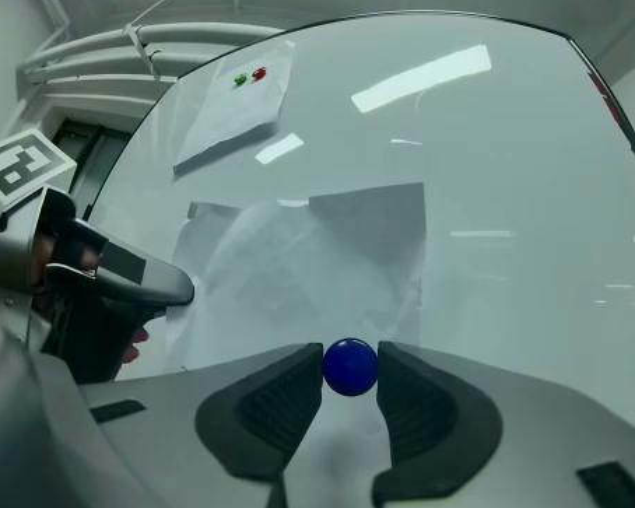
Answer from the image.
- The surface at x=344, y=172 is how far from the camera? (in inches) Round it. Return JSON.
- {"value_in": 7}
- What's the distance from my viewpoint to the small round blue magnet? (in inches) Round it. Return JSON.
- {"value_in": 4}
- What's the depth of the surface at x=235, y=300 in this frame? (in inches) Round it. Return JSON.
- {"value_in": 7}
